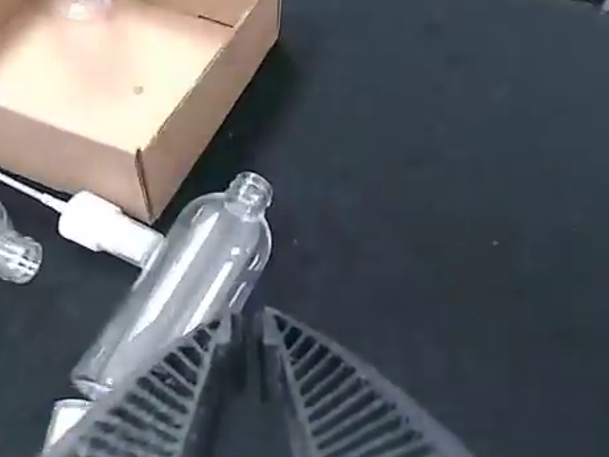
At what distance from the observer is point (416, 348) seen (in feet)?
0.79

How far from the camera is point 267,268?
0.26m

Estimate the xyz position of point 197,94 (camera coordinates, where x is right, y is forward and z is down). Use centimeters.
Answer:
(-4.4, 24.3, -5.5)

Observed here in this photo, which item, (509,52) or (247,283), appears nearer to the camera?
(247,283)

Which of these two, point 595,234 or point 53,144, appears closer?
point 53,144

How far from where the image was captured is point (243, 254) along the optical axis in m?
0.23

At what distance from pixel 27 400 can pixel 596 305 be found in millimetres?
231

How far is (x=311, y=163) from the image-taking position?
0.935ft

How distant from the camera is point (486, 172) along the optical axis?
290 millimetres

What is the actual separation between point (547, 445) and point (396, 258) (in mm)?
92

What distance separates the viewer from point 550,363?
0.795 feet

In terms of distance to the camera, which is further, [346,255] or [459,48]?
[459,48]

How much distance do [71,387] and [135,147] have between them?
93 mm

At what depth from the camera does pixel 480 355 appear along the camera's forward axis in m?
0.24

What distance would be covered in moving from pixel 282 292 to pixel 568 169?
0.15 meters

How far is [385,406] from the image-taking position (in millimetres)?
99

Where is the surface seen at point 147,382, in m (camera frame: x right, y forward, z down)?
(-0.028, 0.105, 0.027)

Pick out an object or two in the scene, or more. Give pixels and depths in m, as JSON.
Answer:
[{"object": "uncapped bottle", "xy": [185, 279], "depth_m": 0.215}, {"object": "cardboard box", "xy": [192, 119], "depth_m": 0.247}]
